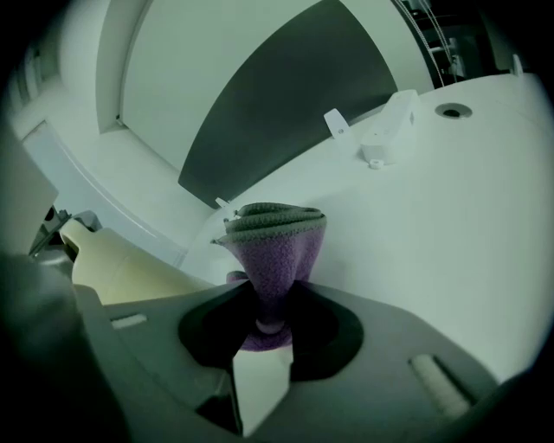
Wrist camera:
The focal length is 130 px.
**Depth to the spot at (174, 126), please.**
0.487 metres

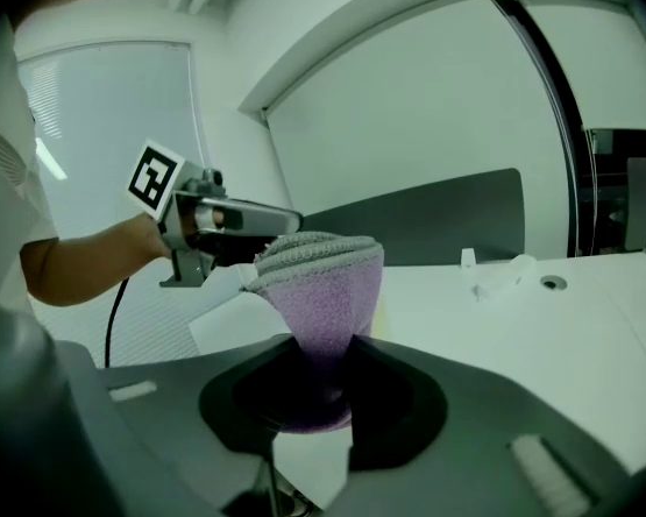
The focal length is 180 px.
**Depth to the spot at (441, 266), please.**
0.485 metres

